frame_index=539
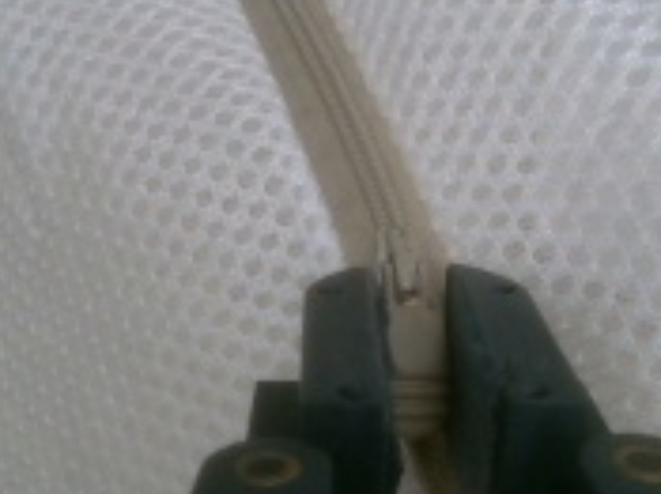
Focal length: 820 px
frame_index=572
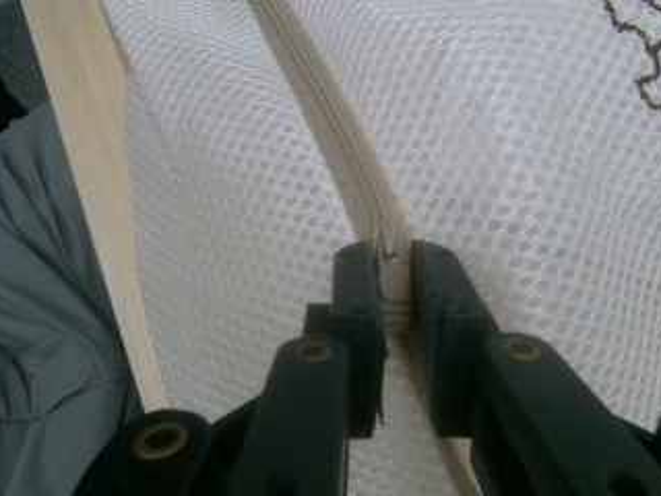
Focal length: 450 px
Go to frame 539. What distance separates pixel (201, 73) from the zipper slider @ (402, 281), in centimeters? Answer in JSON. {"estimate_cm": 4.9}
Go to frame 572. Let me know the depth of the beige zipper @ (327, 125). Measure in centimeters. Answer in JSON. {"estimate_cm": 12.4}
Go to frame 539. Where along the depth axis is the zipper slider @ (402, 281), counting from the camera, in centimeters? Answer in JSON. {"estimate_cm": 10.3}
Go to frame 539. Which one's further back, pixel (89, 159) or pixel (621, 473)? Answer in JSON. {"estimate": "pixel (89, 159)"}
